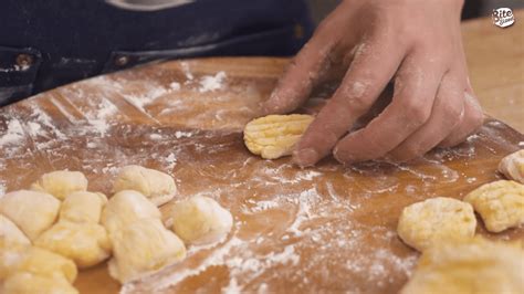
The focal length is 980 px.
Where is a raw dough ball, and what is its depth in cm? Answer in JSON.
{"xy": [436, 222], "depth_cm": 42.4}
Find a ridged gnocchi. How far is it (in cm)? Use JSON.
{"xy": [275, 134], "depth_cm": 49.6}
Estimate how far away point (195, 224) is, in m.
0.425
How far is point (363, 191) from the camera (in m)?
0.460
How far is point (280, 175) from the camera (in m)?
0.474
